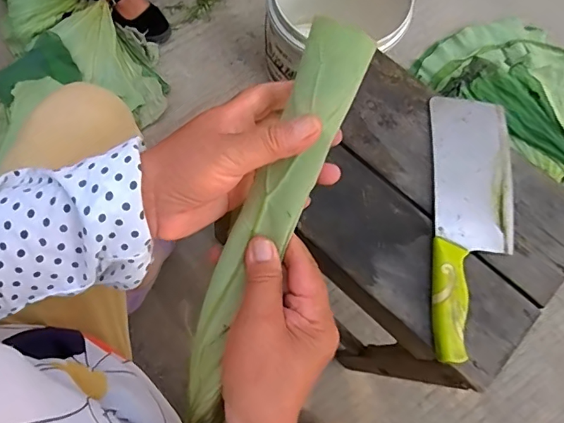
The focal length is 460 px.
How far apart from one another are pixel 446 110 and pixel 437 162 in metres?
0.072

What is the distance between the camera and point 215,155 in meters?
0.288

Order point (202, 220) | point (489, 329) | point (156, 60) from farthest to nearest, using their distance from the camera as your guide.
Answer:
1. point (156, 60)
2. point (489, 329)
3. point (202, 220)

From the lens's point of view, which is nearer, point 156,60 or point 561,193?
point 561,193

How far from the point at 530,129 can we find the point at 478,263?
599 millimetres

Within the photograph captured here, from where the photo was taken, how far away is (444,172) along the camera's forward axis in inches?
21.92

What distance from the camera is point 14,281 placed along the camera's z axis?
11.37 inches

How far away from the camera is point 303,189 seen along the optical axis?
12.63 inches

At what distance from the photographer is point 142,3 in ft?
3.391

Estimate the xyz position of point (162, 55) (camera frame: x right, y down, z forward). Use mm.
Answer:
(-297, -387, 1095)

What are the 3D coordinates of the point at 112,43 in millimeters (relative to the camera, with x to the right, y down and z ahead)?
(-390, -388, 998)

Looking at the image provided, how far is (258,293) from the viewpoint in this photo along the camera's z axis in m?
0.323

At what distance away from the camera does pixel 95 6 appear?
1026 mm

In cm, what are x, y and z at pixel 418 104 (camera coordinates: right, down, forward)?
(15.8, -12.9, 58.3)

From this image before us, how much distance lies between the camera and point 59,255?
0.292m

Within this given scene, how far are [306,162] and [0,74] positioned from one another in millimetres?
1001

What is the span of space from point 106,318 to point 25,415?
25.6cm

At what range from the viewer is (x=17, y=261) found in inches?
11.09

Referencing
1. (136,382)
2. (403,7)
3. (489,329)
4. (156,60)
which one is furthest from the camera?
(156,60)

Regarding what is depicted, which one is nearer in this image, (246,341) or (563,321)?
(246,341)

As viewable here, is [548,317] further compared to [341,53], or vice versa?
[548,317]

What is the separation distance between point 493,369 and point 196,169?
0.388 metres

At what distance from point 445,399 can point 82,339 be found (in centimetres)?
80.0
